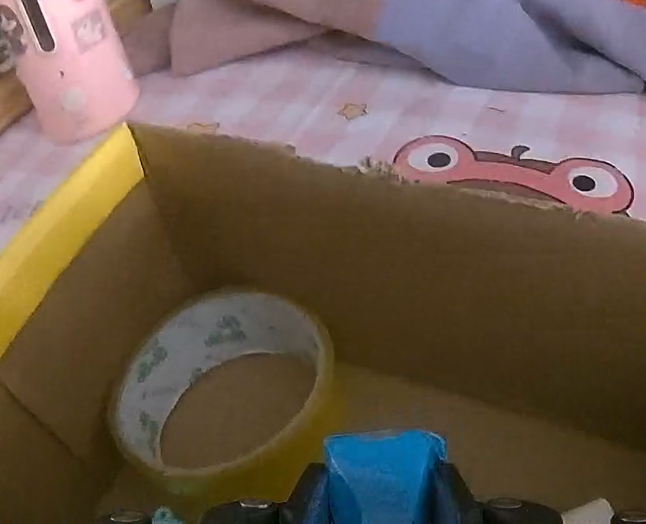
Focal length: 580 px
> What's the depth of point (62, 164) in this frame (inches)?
Looks like 16.9 inches.
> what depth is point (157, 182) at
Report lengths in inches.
Maybe 8.8 inches.
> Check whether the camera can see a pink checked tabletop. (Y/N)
Y
